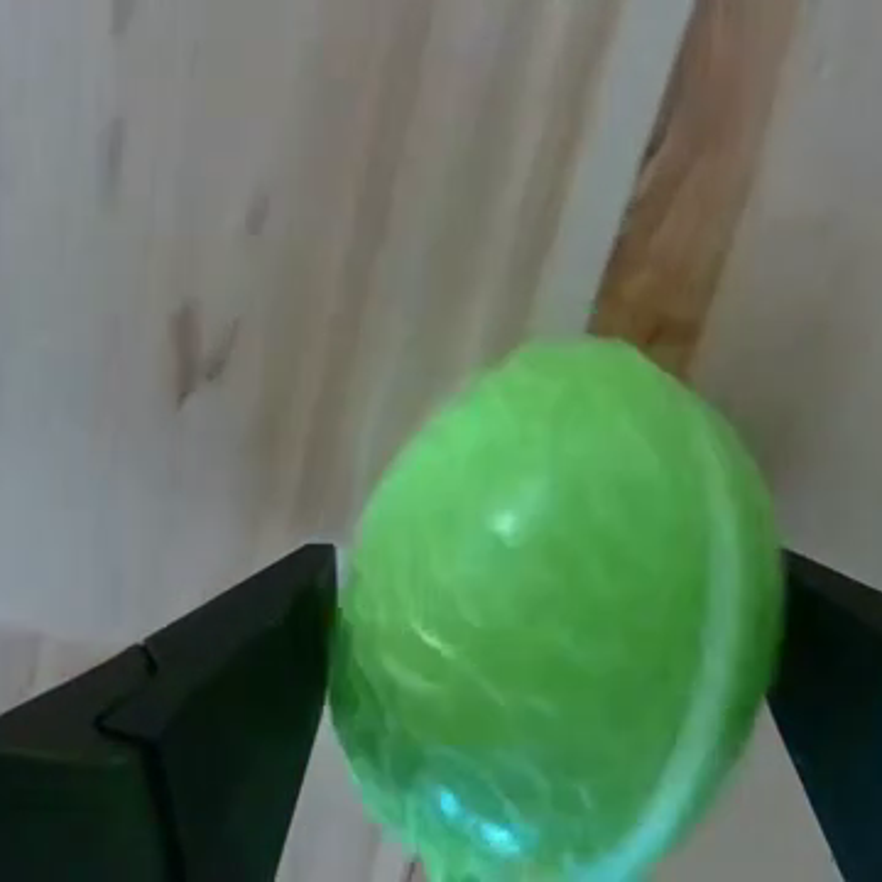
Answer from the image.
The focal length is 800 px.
Euclidean distance to the round ridged green toy fruit at (x=554, y=650) from fingertips	3.2cm
